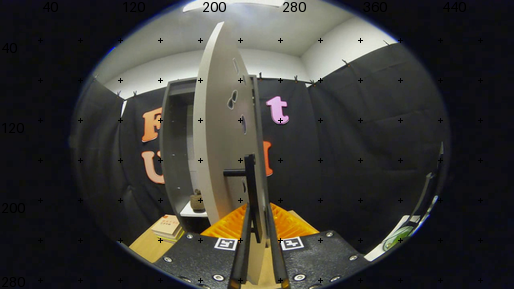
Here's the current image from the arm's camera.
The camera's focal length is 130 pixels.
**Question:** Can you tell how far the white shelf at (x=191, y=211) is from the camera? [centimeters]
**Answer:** around 43.7 cm

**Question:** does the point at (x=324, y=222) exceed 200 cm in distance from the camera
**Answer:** nope

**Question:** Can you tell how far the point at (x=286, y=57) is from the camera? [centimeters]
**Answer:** around 140.2 cm

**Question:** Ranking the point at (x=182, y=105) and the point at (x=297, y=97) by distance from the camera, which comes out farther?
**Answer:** the point at (x=297, y=97)

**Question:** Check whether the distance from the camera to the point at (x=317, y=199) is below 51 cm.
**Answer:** nope

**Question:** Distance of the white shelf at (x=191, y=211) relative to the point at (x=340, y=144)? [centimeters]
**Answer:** around 108.0 cm

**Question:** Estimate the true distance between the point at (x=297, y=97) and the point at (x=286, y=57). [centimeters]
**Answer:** around 107.2 cm

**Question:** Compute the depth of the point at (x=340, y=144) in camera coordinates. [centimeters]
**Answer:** around 88.9 cm

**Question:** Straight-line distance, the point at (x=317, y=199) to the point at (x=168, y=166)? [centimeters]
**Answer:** around 112.7 cm

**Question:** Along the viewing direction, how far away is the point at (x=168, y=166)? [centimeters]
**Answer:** around 41.3 cm

